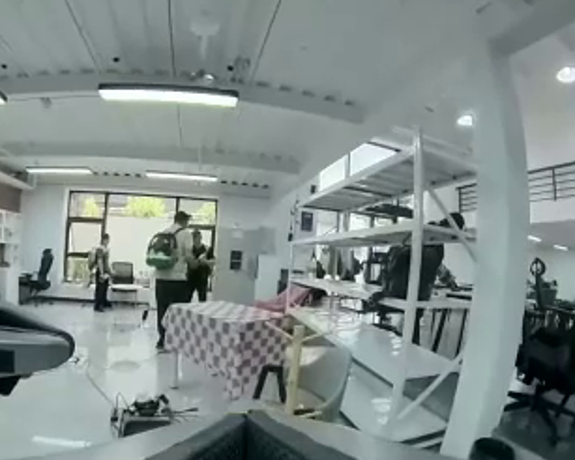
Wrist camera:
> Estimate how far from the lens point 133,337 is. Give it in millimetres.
3266mm from the camera.
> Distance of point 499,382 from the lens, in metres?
1.301m or so.
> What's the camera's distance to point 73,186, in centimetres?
That's 435.6cm.
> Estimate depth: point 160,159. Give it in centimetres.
Its depth is about 404.6cm.
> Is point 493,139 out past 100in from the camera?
No
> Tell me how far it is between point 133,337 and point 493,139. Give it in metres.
About 4.196m apart.
